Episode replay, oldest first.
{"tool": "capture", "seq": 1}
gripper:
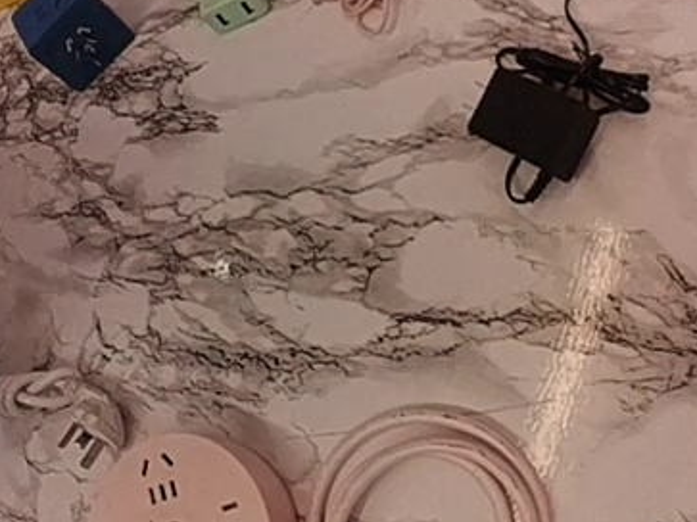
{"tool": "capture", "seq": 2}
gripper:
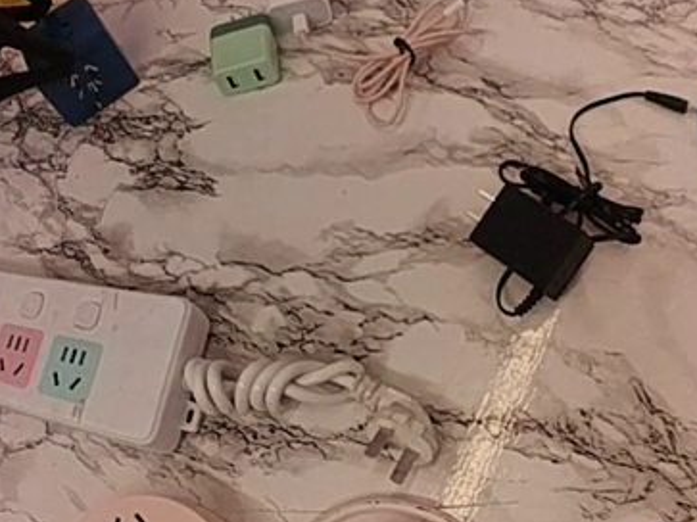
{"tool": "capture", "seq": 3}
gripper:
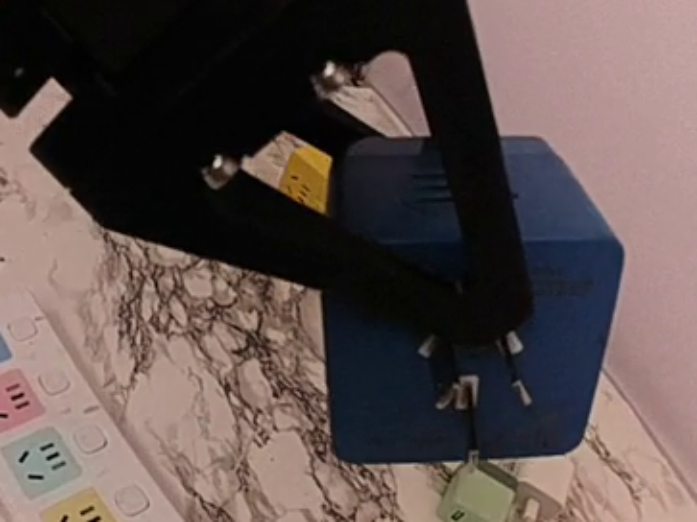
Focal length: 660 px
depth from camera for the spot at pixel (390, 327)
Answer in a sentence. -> The spot at pixel (390, 327) sits 130 mm from the camera.
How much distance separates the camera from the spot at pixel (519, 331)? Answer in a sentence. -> The distance between the camera and the spot at pixel (519, 331) comes out to 129 mm.
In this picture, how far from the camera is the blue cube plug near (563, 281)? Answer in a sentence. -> The z-distance from the camera to the blue cube plug near (563, 281) is 123 mm.
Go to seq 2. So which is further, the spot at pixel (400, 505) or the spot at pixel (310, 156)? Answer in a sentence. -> Between the spot at pixel (400, 505) and the spot at pixel (310, 156), the one lying at greater depth is the spot at pixel (310, 156).
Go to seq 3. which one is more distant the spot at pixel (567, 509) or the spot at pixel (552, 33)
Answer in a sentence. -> From the camera's viewpoint, the farther of the spot at pixel (567, 509) and the spot at pixel (552, 33) is the spot at pixel (552, 33).
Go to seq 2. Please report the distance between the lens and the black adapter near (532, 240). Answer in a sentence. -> The z-distance from the camera to the black adapter near (532, 240) is 304 mm.
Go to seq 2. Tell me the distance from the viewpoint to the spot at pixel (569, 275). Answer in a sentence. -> The camera sees the spot at pixel (569, 275) at a depth of 310 mm.
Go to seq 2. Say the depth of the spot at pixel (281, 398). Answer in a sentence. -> From where the picture was taken, the spot at pixel (281, 398) is about 330 mm away.
